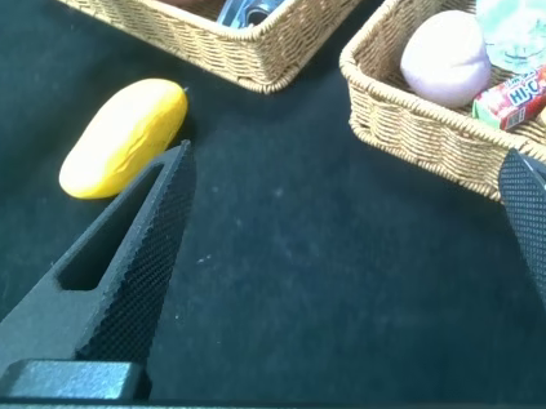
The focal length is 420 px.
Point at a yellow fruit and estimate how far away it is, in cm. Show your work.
Position in the image: (133, 127)
Edges: (68, 193), (177, 84)
Size in the image = √((177 − 68)² + (193 − 84)²) = 154 px
Physical size ≈ 12.1 cm
Distance = focal length × physical size ÷ size in the image = 420 × 12.1 ÷ 154 = 33.0 cm
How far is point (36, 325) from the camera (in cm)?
7.3
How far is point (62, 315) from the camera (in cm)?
7.5
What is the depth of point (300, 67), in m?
0.375
